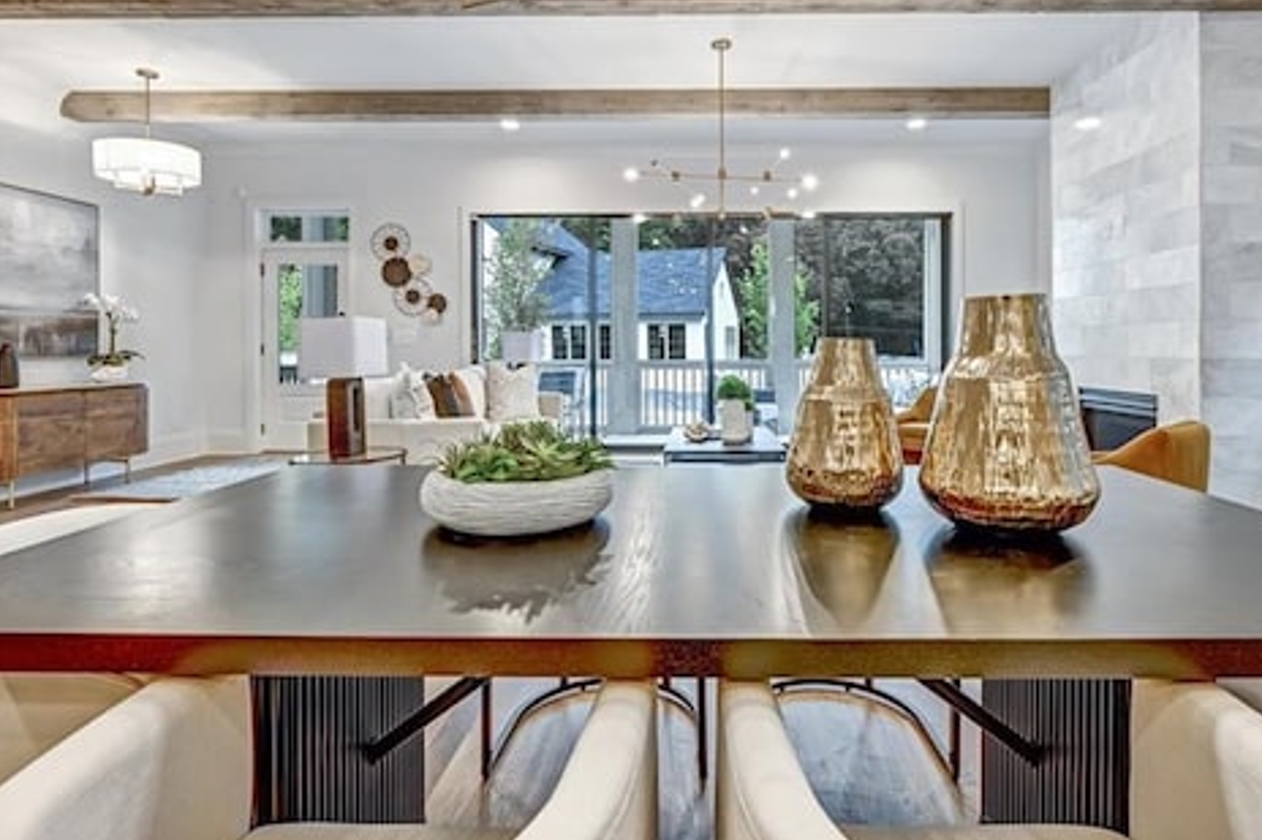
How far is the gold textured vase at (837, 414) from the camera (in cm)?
142.4
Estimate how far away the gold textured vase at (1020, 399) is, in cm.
124.9
